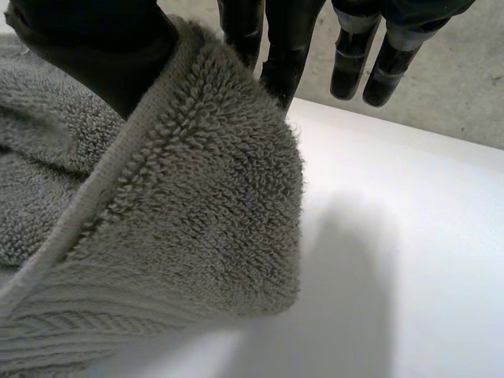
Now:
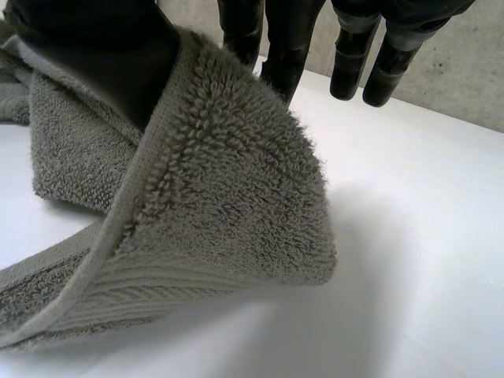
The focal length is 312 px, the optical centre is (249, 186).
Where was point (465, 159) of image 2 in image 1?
[400, 158]
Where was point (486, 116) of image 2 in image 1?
[413, 117]
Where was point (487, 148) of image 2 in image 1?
[418, 146]
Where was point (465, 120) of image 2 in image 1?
[395, 122]
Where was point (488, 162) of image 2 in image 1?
[420, 159]
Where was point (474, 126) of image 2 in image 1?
[404, 127]
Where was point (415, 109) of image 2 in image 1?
[351, 116]
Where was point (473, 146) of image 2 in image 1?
[406, 145]
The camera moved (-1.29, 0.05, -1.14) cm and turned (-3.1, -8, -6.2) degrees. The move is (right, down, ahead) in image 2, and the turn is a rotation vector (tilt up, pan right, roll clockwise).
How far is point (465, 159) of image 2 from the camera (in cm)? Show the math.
Match in image 1: (400, 158)
Lens distortion: small
With the camera's turn undone = (400, 158) rotated by (3.1, 8, 6.2) degrees = (462, 158)
Parallax in x = 462 − 465 = -3 px, too small to triangulate
Depth by eye ≈ 44.5 cm
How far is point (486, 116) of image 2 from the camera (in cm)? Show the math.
Match in image 1: (413, 117)
Lens distortion: small
With the camera's turn undone = (413, 117) rotated by (3.1, 8, 6.2) degrees = (484, 114)
Parallax in x = 484 − 486 = -2 px, too small to triangulate
Depth by eye ≈ 53.1 cm
